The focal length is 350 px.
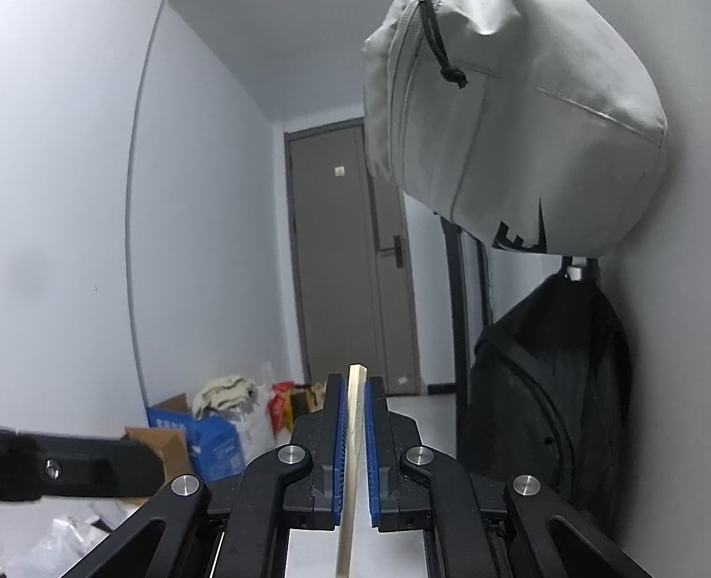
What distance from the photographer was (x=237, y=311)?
1904mm

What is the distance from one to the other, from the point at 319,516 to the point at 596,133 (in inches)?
8.84

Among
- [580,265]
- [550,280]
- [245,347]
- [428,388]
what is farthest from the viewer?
[428,388]

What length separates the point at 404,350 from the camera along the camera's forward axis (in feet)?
7.695

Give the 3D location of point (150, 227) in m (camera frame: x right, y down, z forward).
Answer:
(-0.867, -0.262, 1.263)

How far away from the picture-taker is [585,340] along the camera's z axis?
0.231 meters

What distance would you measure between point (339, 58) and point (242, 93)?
28.43 inches

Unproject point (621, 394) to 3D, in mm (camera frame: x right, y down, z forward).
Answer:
(218, 85, 211)

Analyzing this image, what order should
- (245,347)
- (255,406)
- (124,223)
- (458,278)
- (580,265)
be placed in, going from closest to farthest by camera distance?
1. (580,265)
2. (458,278)
3. (124,223)
4. (255,406)
5. (245,347)

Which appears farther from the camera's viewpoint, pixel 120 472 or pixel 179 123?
pixel 179 123

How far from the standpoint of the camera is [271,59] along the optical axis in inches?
78.31

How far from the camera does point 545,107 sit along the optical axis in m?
0.169

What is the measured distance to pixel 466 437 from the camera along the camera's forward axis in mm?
372

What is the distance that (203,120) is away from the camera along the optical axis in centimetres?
162.3

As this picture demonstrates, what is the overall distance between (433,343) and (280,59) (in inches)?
89.45

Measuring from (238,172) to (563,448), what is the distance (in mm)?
2179

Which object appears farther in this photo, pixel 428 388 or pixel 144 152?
pixel 428 388

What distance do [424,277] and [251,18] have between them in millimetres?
2045

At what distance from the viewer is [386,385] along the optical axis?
238.9 cm

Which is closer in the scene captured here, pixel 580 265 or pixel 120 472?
pixel 120 472

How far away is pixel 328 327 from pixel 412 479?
7.985 feet

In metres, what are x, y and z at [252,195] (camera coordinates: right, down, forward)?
(-0.680, -0.618, 2.168)

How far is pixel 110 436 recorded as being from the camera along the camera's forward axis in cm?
90.3
